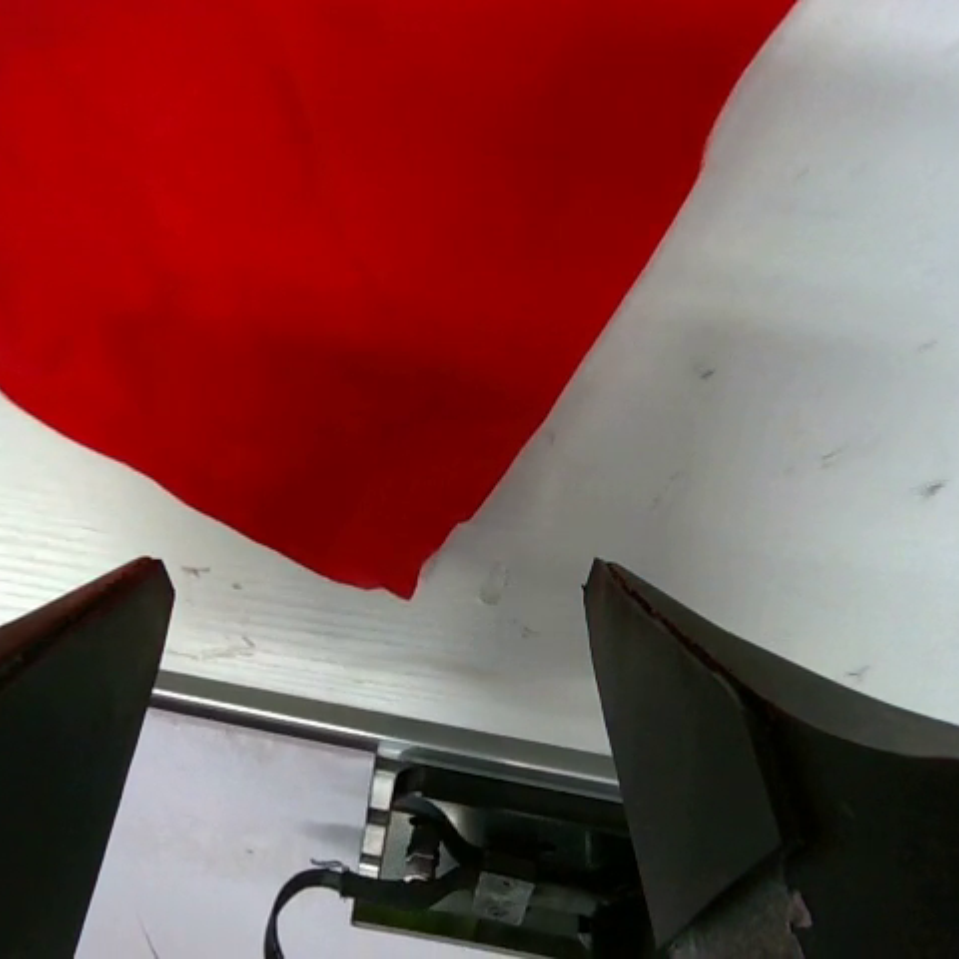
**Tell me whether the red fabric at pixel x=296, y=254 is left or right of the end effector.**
Going by the photo, left.

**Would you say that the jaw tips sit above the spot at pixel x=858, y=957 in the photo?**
Yes.

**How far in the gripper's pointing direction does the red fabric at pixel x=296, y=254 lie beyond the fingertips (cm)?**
Around 4.6 cm forward.

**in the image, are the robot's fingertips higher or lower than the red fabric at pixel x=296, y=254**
In the image, the robot's fingertips appear lower than the red fabric at pixel x=296, y=254.

